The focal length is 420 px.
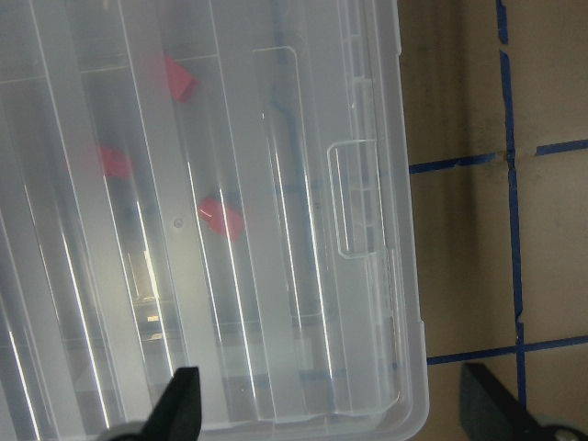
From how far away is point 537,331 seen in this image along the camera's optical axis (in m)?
0.519

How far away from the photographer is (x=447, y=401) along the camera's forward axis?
0.537 meters

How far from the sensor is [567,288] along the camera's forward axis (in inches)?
20.00

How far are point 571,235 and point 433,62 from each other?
26.0cm

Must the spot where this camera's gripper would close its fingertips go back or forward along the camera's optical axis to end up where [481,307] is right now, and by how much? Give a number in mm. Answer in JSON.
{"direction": "forward", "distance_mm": 353}

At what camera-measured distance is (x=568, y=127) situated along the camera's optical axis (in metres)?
0.473

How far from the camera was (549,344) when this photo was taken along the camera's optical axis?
52.2cm

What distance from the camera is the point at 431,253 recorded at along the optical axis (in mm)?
501

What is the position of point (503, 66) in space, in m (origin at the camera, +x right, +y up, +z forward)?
(0.222, 0.165, 0.461)

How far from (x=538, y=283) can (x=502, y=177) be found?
0.453 ft

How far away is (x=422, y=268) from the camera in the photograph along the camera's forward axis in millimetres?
505

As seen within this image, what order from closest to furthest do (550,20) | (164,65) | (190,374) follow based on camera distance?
(190,374), (164,65), (550,20)

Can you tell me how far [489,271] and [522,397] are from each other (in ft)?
0.577

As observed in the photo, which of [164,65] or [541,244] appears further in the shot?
[541,244]

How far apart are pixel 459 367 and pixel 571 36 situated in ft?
1.317

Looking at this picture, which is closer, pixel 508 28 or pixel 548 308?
pixel 508 28

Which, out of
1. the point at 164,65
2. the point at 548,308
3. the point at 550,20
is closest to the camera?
the point at 164,65

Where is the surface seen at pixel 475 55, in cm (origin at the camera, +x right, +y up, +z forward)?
(19.1, 17.6, 45.9)

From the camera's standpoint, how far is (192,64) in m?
0.394

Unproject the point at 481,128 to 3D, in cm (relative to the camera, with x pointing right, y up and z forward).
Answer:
(20.3, 10.0, 47.4)

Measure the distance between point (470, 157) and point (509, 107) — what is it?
0.068 m

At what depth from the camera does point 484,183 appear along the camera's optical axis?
19.09 inches

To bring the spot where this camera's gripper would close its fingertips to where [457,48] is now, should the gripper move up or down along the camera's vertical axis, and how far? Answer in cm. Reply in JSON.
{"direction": "up", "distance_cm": 24.3}

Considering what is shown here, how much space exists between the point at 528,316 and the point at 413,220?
188mm

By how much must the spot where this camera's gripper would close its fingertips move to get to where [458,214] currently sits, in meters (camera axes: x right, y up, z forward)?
(0.174, 0.064, 0.332)

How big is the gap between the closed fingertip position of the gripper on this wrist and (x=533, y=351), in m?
0.471

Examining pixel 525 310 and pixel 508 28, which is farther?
pixel 525 310
